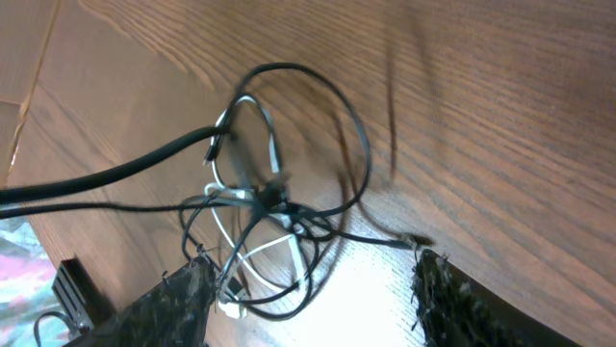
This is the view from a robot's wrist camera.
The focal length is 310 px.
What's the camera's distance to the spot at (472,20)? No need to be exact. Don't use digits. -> Ten inches.
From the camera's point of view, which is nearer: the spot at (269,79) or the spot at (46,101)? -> The spot at (269,79).
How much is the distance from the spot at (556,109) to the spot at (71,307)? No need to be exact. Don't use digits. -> Twenty-seven inches.
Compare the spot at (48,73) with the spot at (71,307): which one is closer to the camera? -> The spot at (71,307).
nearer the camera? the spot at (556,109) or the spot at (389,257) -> The spot at (556,109).
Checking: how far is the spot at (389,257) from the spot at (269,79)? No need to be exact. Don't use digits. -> Nine inches.
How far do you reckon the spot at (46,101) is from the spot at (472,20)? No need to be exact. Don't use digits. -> Thirty inches.
